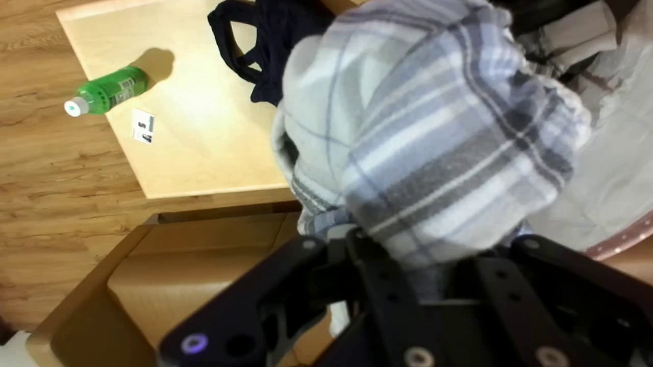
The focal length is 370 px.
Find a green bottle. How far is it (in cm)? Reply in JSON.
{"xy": [114, 91], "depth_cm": 76.9}
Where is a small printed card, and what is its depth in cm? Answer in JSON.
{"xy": [142, 125], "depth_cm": 93.7}
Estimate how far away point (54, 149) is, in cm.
157.0
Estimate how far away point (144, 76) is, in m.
0.859
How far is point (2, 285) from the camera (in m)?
2.037
